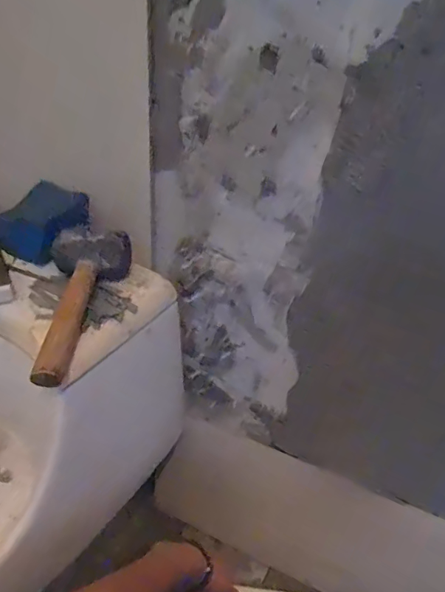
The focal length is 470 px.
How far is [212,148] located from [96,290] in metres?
0.217

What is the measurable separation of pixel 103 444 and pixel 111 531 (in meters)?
0.312

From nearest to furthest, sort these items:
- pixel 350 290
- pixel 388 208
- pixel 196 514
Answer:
pixel 388 208
pixel 350 290
pixel 196 514

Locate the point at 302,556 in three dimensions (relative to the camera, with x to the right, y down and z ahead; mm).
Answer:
(155, 496, 828)

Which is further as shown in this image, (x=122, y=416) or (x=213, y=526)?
(x=213, y=526)

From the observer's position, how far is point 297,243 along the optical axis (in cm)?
60.0

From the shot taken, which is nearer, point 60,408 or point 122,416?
point 60,408

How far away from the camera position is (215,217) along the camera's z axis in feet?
2.070

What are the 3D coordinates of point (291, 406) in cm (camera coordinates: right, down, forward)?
(10.6, 17.2, 70.9)

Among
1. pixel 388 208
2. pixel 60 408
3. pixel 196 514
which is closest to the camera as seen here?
pixel 60 408

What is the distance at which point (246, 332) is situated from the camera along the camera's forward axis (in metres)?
0.690

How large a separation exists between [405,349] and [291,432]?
0.224 meters

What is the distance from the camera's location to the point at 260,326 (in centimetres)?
67.5

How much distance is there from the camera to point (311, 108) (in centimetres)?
53.5

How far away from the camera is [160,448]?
696 millimetres

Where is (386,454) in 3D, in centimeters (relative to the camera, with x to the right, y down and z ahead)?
(23.7, 23.1, 66.3)

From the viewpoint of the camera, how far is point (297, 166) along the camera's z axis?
0.563 metres

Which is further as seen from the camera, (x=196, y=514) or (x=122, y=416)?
(x=196, y=514)

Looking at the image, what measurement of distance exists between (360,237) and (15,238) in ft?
1.460

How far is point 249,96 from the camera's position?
554mm

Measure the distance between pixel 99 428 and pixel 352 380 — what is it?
0.352m

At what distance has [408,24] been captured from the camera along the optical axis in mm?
472

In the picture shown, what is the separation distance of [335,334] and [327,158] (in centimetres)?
22.0
